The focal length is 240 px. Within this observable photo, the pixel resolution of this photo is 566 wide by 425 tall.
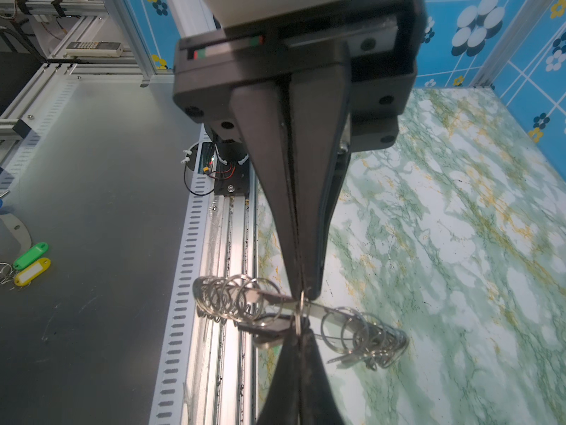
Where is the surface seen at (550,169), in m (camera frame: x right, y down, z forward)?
(0.635, -0.095, 0.524)

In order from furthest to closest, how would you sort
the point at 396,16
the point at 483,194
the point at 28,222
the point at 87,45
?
the point at 87,45 → the point at 483,194 → the point at 28,222 → the point at 396,16

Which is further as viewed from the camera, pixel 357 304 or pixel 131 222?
pixel 131 222

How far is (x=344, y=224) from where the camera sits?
457mm

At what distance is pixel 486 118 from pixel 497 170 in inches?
7.13

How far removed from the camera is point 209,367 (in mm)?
349

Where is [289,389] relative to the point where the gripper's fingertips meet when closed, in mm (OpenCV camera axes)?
(-3, -4, -31)

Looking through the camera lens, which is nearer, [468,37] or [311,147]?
[311,147]

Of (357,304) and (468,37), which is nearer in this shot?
(357,304)

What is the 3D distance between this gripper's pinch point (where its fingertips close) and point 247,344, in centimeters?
30.5

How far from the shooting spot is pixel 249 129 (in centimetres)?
9.5

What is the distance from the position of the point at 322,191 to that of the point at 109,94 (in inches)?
30.18

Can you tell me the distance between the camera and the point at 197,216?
46.3 cm

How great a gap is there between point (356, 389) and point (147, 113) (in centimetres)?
68.8

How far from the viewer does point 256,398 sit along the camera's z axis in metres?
0.06

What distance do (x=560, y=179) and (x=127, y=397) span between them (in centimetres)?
91.6

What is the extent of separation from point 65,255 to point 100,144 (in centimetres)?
24.7

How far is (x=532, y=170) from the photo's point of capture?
523 mm

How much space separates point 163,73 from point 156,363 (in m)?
0.68

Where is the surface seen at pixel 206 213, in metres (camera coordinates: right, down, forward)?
(-0.143, 0.001, 0.466)

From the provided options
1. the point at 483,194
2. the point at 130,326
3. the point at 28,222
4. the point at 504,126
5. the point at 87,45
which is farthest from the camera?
the point at 87,45

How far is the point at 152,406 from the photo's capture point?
1.077 ft

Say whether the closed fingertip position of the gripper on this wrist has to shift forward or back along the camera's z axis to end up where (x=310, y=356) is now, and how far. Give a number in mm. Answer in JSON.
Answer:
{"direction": "back", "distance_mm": 18}

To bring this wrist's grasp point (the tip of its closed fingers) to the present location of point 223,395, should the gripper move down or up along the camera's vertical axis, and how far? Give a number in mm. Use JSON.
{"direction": "down", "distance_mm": 184}

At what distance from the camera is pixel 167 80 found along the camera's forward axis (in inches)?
26.15

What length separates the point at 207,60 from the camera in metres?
0.10

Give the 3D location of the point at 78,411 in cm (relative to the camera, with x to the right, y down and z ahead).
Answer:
(-26.0, 23.6, 32.7)
